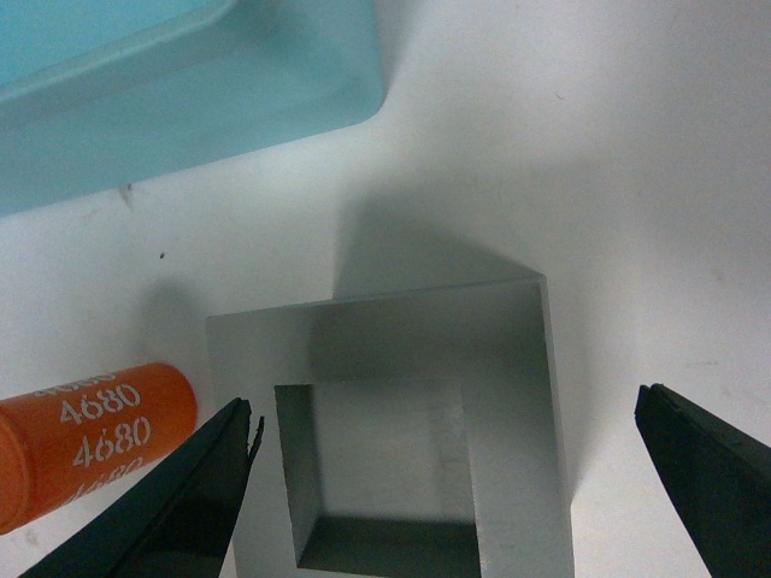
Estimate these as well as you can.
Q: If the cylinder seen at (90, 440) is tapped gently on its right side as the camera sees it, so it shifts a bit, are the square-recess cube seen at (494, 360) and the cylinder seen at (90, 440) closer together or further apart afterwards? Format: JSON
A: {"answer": "further apart"}
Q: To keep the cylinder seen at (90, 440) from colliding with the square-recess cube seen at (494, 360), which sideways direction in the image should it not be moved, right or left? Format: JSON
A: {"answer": "right"}
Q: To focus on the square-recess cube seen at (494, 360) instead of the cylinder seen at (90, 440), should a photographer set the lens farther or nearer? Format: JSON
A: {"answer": "nearer"}
